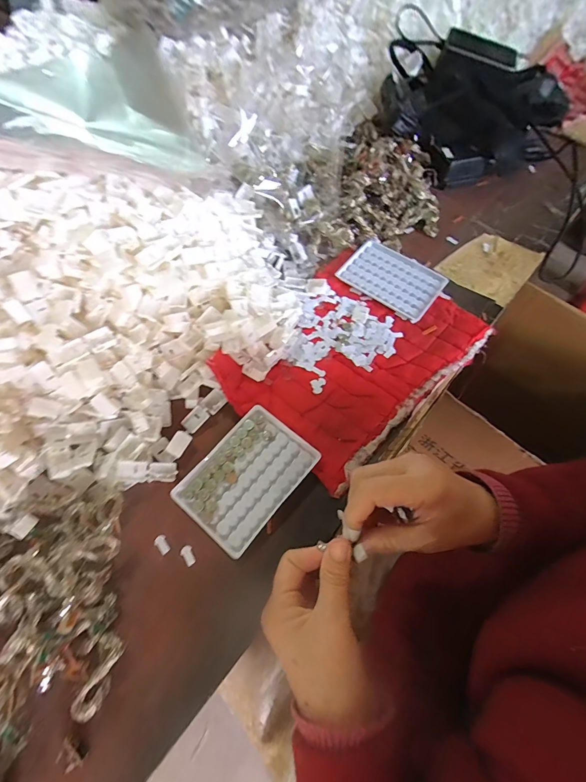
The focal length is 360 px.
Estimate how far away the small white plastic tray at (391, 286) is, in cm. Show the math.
Edge pixels: (351, 255), (432, 303)
Actual size ≈ 13.1 cm
Size in the image = sqrt((432 - 351)^2 + (303 - 255)^2) = 94 px
Distance from the camera = focal length * actual size / size in the image = 360 * 13.1 / 94 = 50.2 cm
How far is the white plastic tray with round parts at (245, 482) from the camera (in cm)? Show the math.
Edge pixels: (295, 433), (201, 529)
Actual size ≈ 13.8 cm
Size in the image = sqrt((295 - 201)^2 + (529 - 433)^2) = 134 px
Distance from the camera = focal length * actual size / size in the image = 360 * 13.8 / 134 = 37.1 cm
